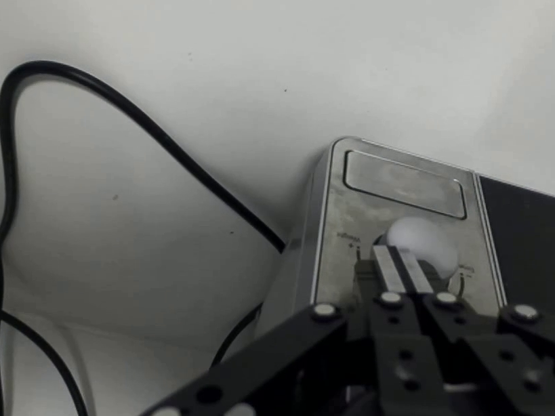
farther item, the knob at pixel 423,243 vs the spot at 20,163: the spot at 20,163
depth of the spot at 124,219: 33.2 centimetres
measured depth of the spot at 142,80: 24.8 centimetres
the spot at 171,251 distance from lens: 35.1 centimetres
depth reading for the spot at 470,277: 18.7 centimetres
